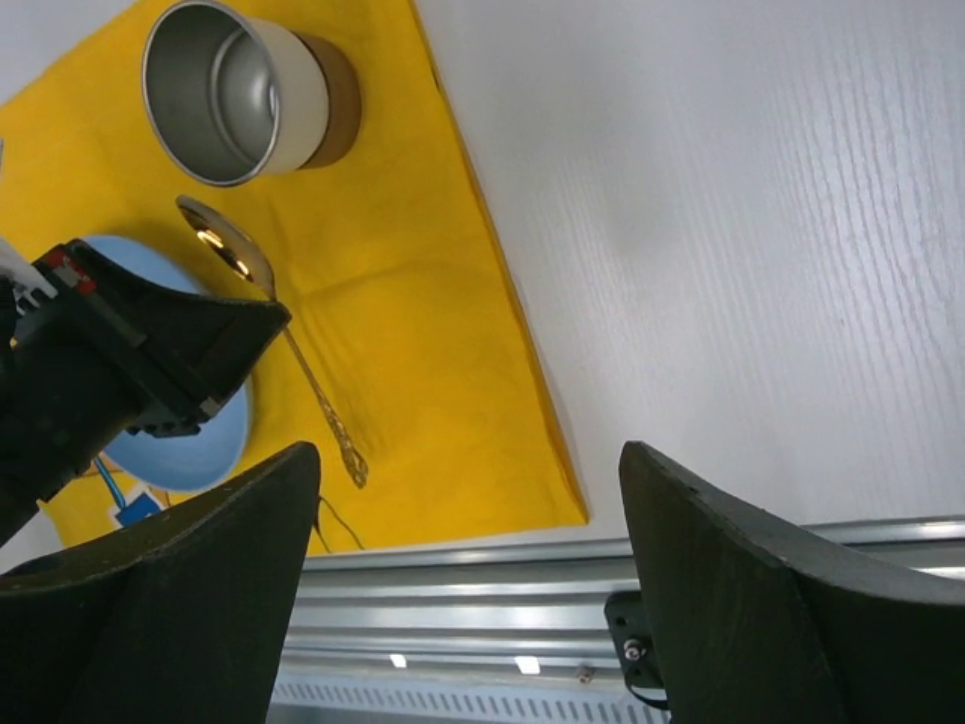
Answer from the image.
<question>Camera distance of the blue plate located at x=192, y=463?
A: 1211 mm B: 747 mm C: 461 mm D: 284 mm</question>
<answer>C</answer>
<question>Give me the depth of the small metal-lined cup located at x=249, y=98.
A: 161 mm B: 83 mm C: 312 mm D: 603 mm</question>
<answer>C</answer>
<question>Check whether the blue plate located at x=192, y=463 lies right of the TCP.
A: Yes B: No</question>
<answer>B</answer>
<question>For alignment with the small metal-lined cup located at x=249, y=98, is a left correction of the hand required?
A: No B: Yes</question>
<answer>B</answer>
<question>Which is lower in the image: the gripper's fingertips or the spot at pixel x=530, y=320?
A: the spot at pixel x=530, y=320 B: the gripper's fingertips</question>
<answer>B</answer>
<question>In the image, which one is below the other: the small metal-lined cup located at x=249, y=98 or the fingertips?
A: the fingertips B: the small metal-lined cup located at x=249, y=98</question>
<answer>A</answer>
